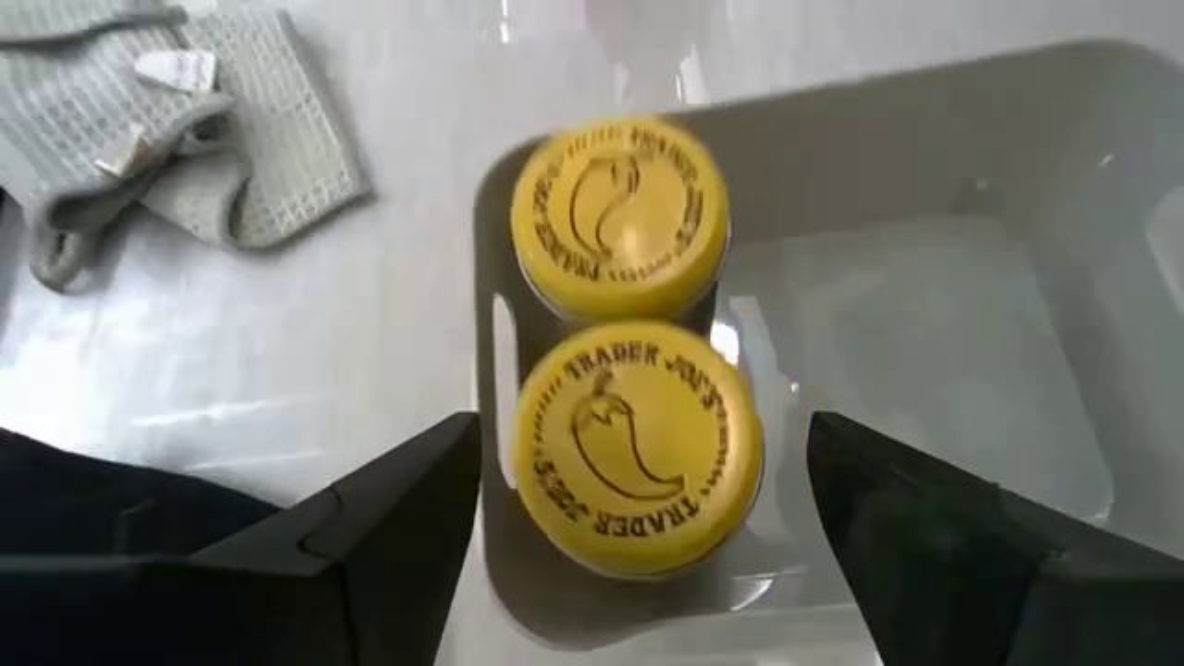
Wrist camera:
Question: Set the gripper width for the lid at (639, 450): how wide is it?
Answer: In reality, the lid at (639, 450) is 4.6cm wide.

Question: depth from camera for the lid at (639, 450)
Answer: Seen from the camera, the lid at (639, 450) lies at a depth of 11.2cm.

